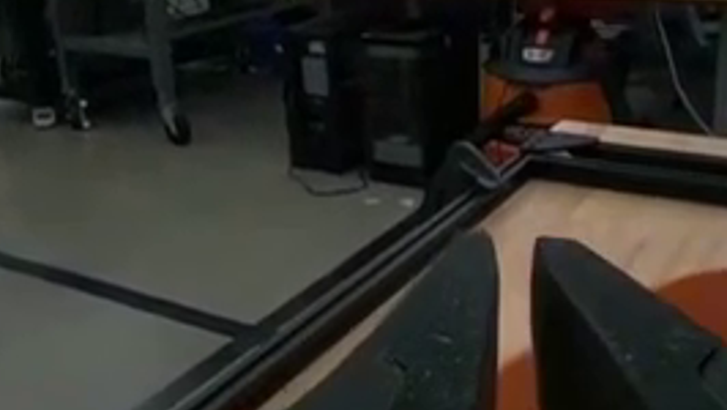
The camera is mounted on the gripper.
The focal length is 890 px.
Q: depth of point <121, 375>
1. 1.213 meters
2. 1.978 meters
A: 2
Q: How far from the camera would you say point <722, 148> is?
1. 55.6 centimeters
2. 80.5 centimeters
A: 2
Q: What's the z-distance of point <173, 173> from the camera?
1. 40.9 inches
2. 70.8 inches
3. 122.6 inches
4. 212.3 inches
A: 3
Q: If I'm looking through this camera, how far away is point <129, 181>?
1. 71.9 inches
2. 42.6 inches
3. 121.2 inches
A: 3
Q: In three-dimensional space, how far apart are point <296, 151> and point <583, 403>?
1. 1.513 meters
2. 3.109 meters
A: 2
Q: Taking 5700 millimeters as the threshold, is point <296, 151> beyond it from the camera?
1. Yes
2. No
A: 2
